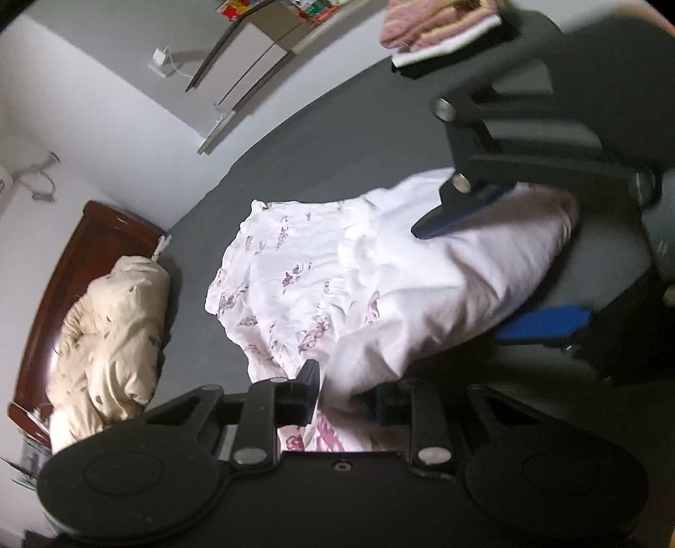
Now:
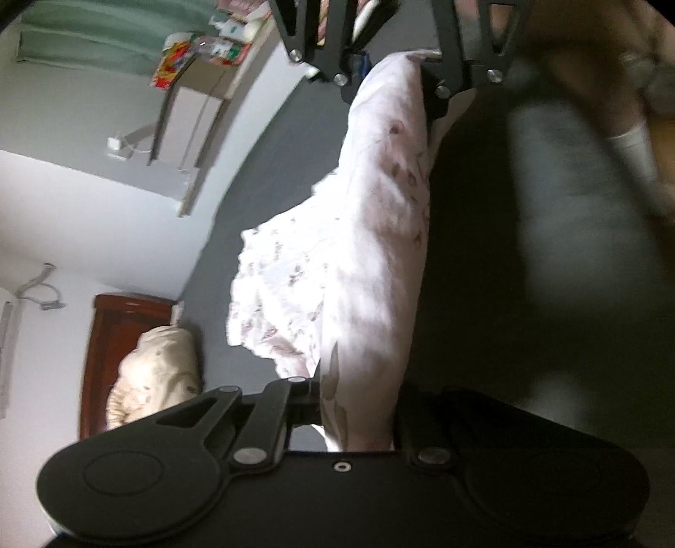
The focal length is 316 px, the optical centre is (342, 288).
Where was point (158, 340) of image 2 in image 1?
[135, 275]
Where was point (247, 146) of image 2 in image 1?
[293, 107]
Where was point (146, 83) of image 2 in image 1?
[214, 7]
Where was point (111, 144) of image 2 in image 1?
[155, 56]
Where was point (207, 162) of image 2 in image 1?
[246, 108]
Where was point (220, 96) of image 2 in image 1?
[287, 47]
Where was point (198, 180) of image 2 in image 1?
[230, 124]
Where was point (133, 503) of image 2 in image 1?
on the gripper
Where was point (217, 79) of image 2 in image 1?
[289, 29]
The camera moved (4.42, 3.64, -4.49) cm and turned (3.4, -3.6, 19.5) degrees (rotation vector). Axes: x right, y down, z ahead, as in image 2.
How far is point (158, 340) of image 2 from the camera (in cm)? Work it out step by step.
Same point in image 1: (135, 275)
Lens distortion: too large to triangulate
Depth by eye ≈ 78.3 cm
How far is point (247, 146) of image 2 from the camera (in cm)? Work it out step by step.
Same point in image 1: (293, 107)
Lens distortion: too large to triangulate
Depth by eye ≈ 79.4 cm
